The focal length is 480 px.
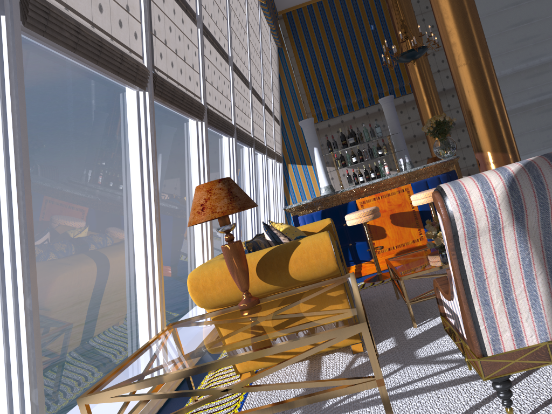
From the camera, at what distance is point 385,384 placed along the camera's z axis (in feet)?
8.41

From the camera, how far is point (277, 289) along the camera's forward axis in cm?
308

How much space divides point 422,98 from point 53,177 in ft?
52.6

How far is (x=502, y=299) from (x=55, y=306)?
20109mm

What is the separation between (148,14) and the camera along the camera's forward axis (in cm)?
347

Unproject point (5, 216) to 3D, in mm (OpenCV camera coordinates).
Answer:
(-1159, 20, 1971)

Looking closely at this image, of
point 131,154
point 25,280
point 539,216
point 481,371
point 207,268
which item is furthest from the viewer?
point 207,268

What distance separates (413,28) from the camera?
10.3 m

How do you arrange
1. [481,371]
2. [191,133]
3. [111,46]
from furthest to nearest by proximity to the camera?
[191,133]
[111,46]
[481,371]

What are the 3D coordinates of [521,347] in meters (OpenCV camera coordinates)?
(0.87, 0.50, 1.77)

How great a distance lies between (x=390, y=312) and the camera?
3.87m

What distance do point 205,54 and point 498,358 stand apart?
438 centimetres

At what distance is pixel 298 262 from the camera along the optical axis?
2982 millimetres

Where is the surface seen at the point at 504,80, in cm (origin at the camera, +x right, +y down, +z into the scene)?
(532, -322, 1167)

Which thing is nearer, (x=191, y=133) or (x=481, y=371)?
(x=481, y=371)

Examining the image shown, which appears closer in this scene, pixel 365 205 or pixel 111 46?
pixel 111 46

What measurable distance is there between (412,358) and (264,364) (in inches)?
39.0

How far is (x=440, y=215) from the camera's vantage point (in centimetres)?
171

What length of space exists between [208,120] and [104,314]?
1738 cm

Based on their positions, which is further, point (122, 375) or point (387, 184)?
point (387, 184)

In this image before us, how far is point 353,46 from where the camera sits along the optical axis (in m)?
12.0

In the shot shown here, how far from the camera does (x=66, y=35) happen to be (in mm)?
2366

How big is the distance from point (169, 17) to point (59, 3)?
5.81 ft
